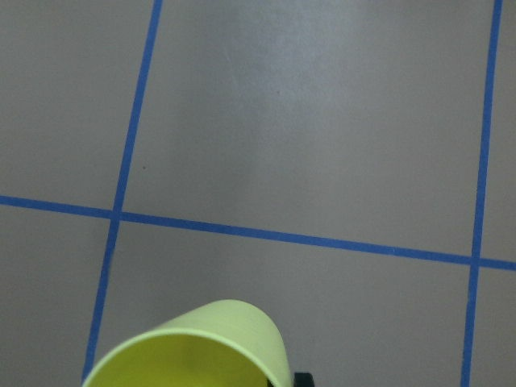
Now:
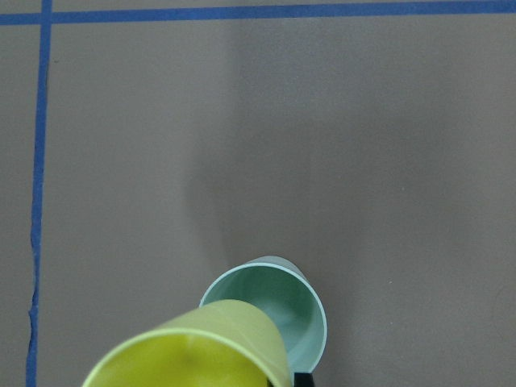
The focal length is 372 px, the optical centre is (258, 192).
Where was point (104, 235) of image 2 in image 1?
out of view
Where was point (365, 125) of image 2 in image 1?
[354, 332]
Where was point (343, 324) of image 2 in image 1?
out of view
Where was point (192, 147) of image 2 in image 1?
hidden
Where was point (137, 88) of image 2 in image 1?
[186, 282]
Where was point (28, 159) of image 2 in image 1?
[86, 328]
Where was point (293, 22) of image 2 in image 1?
[309, 249]
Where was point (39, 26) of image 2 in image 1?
[110, 220]
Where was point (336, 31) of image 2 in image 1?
[340, 260]
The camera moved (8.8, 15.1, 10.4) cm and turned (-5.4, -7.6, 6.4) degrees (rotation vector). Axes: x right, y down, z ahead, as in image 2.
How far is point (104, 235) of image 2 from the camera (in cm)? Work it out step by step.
Match in image 1: out of view, so can't triangulate
Depth ≈ 31.6 cm
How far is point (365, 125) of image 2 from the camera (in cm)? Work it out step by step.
Match in image 1: (354, 332)
Lens distortion: small
Corrected for the turn = (354, 332) rotated by (5.4, 7.6, -6.4) degrees = (419, 284)
Parallax in y = 284 − 125 = 159 px
Pixels from centre = 284 − 192 = 92 px
Depth = (focal length × move down − pixels from centre × move ahead) ÷ parallax = (372 × 15.1 − 92 × 10.4) ÷ 159 = (5617.2 − 956.8) ÷ 159 = 4660.4 ÷ 159 = 29.3 cm
